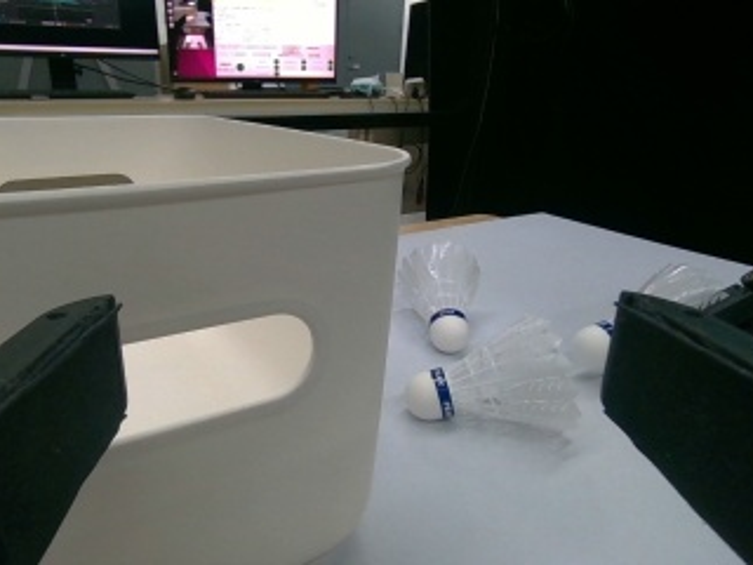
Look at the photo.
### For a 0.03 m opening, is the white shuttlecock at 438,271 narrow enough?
no

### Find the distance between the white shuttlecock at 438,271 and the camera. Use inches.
14.4 in

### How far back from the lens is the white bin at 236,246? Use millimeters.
124 mm

